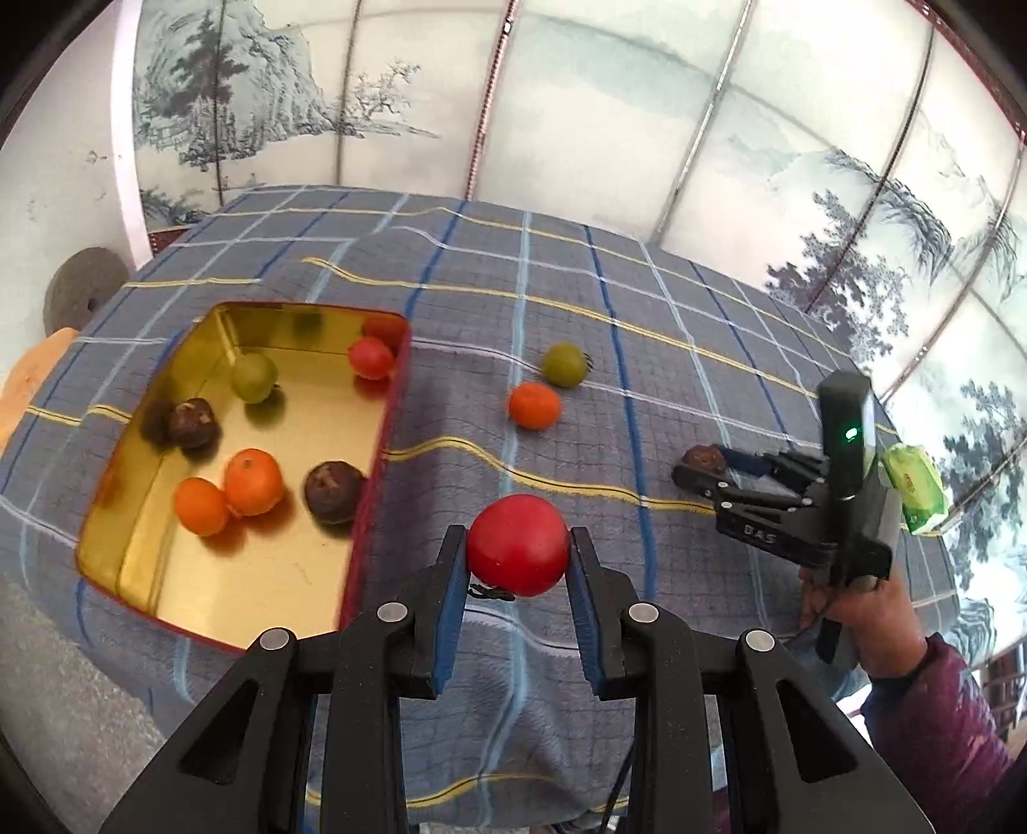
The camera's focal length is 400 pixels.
**In a horizontally flipped copy of this photo, which side of the red fruit at (518,543) would the green fruit at (255,374) be on: left or right?
Options: left | right**
right

**Would a person facing the camera see the small orange fruit at (255,485) to the right of the red fruit at (518,543)?
Options: yes | no**
yes

**Seen through the front of a slide of this image, which side holds the small orange fruit at (255,485), right or left?
Options: right | left**
left

**A list sorted from nearest to farthest from the camera puts the small orange fruit at (255,485) before the red fruit at (518,543). Is that order wrong or correct?
Options: wrong | correct**
wrong

